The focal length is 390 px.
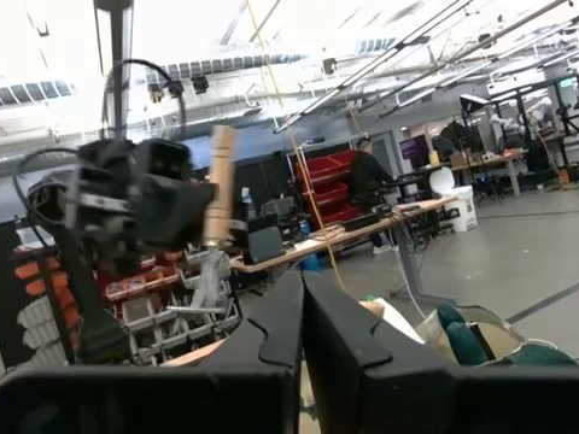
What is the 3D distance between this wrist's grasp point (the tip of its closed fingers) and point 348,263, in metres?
4.78

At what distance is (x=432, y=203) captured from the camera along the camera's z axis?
10.301ft

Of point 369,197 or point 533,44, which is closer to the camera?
point 369,197

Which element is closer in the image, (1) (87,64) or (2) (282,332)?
(2) (282,332)

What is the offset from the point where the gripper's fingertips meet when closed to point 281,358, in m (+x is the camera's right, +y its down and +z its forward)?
(-0.003, 0.003, -0.050)

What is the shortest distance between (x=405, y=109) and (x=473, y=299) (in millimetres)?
3199

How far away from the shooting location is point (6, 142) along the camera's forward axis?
3771 millimetres

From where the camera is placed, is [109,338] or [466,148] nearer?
[109,338]

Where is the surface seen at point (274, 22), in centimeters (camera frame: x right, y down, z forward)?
(-16.1, -201.8, 397.8)

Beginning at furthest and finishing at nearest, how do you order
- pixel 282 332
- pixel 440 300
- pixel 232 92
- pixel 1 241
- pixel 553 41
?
pixel 553 41
pixel 232 92
pixel 1 241
pixel 440 300
pixel 282 332

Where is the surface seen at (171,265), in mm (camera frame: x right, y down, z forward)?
(-726, 300, 2326)

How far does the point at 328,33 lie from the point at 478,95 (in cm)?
235.4

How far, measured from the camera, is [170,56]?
12.386ft

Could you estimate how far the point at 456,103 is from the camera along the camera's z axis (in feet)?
17.83

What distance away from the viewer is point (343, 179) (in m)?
4.28

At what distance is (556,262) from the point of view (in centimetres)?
318.8

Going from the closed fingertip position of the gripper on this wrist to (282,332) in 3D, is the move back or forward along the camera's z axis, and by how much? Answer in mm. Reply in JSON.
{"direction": "back", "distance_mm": 41}

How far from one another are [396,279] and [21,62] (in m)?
3.90

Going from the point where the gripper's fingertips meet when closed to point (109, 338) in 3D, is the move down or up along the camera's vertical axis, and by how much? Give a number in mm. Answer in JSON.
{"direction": "down", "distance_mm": 198}

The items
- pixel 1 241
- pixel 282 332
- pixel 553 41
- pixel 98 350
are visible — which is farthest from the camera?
pixel 553 41

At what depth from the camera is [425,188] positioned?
4815mm

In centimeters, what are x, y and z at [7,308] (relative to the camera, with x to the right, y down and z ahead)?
(-258.7, 83.7, 332.2)

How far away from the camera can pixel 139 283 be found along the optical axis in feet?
7.40

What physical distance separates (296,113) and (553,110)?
3.35 meters

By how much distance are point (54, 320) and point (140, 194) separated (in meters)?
2.60

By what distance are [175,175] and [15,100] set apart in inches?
146.58

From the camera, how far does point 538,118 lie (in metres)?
5.28
